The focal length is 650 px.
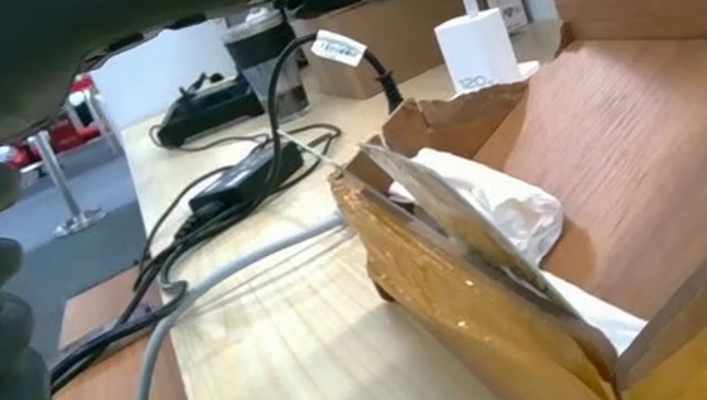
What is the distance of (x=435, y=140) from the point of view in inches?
12.59

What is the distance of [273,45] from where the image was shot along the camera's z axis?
89.7cm

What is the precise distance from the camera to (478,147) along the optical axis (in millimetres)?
326

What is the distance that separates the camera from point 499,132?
0.324 metres

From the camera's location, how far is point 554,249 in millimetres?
249
